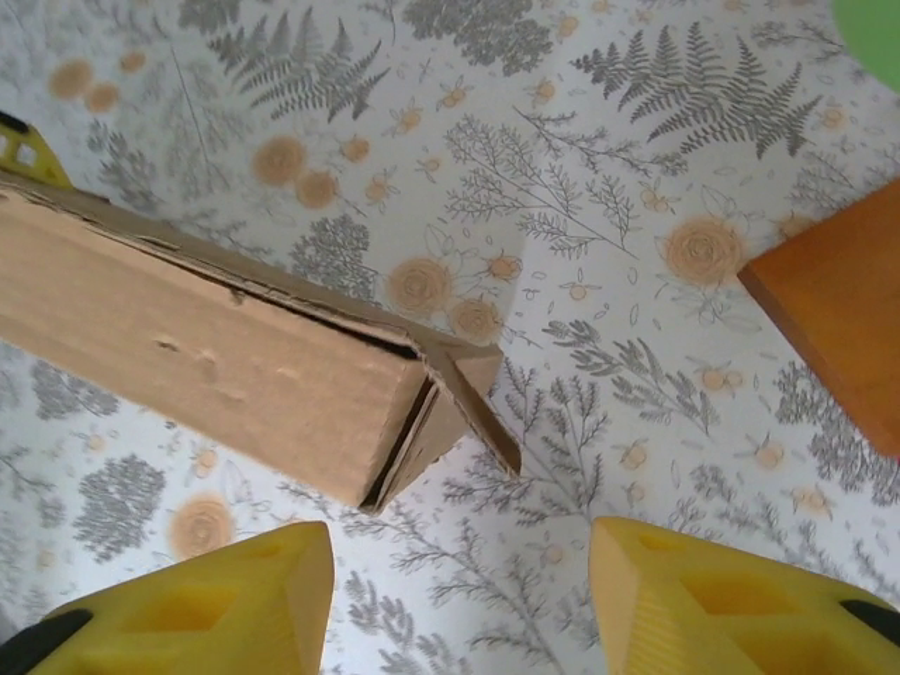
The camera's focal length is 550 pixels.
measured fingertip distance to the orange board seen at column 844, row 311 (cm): 28.6
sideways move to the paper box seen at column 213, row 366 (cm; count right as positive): -7.3
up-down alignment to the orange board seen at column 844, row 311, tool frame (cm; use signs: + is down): 3.7
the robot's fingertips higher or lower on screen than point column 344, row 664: higher
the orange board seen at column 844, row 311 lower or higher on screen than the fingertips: higher
